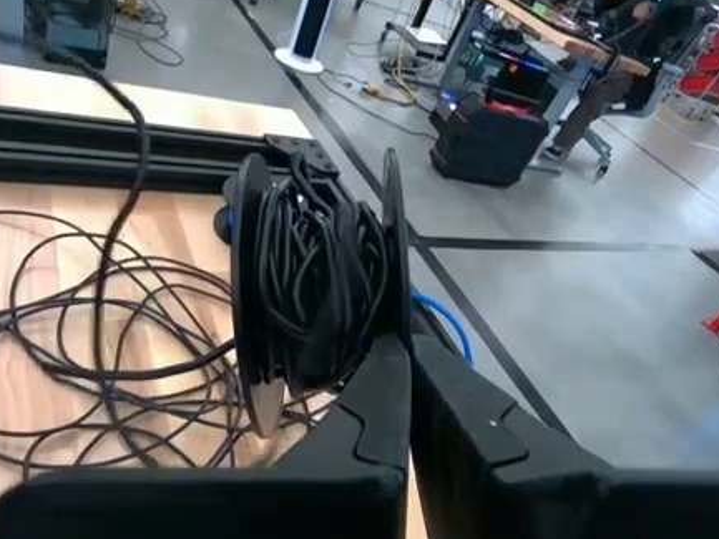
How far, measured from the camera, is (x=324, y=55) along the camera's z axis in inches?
134.83

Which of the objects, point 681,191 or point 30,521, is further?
point 681,191

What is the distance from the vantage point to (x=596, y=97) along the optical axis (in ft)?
9.78

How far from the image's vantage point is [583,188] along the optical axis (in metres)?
3.35

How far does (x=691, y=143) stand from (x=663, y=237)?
8.656ft

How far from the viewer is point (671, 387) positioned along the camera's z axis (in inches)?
79.52

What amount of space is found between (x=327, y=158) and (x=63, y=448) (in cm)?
36.2

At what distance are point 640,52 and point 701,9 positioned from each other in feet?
1.15

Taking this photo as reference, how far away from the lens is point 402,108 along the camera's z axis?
324.9 cm

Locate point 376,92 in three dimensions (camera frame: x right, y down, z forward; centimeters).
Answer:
(10.0, -108.0, 325.8)

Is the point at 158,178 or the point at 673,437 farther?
the point at 673,437

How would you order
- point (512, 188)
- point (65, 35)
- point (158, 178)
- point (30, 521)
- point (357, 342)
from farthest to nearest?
1. point (512, 188)
2. point (65, 35)
3. point (158, 178)
4. point (357, 342)
5. point (30, 521)

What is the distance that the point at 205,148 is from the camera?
0.48m

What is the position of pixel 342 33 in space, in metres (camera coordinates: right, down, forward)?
(-0.122, -1.712, 3.883)

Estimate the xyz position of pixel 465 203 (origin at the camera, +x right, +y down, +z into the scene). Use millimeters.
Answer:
(507, -318, 2568)

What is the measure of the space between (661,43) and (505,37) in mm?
862

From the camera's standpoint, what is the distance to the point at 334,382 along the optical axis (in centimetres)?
11.8

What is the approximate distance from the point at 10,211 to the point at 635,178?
4.22 metres

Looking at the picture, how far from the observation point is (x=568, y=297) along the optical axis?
224.4 cm

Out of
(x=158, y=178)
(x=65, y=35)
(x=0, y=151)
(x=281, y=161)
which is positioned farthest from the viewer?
(x=65, y=35)

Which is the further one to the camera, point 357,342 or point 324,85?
point 324,85

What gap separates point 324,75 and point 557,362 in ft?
7.11

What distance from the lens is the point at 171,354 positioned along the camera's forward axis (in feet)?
1.04
